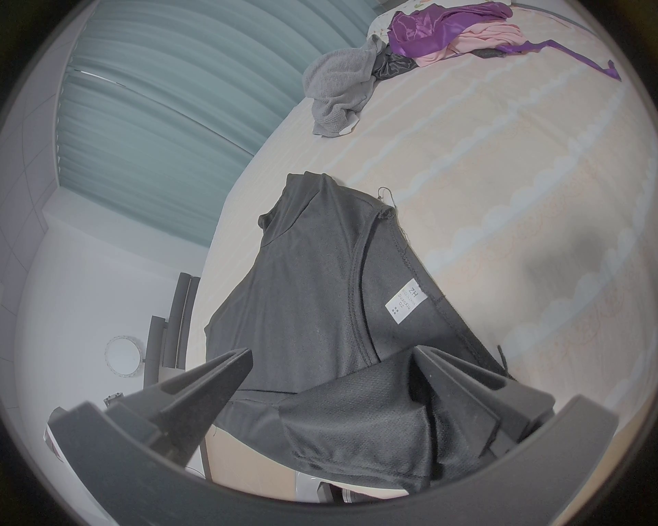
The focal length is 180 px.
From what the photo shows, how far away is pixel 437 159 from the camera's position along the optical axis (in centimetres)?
14.3

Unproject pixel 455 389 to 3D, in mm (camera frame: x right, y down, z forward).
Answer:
(50, 49, 51)

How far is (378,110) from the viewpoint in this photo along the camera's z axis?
24.1 centimetres

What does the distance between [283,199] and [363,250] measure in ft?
0.82

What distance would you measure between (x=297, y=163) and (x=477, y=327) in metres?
0.44

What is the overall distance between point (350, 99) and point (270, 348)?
455 mm

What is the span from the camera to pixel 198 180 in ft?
4.69

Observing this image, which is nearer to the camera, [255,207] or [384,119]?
[384,119]

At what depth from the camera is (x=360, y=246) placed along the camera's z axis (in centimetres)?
17.0

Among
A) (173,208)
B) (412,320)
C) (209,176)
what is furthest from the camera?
(173,208)

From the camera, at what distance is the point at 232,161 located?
4.399 ft

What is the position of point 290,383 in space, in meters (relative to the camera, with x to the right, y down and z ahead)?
(-0.043, 0.137, 0.177)

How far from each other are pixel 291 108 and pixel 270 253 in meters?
1.41

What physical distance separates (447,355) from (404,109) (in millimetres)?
305

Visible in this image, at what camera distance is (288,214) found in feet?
0.96

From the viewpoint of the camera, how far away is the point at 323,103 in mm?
258

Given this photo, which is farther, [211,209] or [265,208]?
[211,209]

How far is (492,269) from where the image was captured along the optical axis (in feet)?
0.30

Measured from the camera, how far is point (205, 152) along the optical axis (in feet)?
3.98

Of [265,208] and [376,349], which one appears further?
[265,208]

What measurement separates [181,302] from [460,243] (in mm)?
2545

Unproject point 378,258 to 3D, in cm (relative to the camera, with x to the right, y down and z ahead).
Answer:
(4.6, -0.4, 15.8)

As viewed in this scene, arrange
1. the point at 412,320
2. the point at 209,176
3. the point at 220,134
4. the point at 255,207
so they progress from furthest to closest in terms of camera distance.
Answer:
the point at 209,176 → the point at 220,134 → the point at 255,207 → the point at 412,320
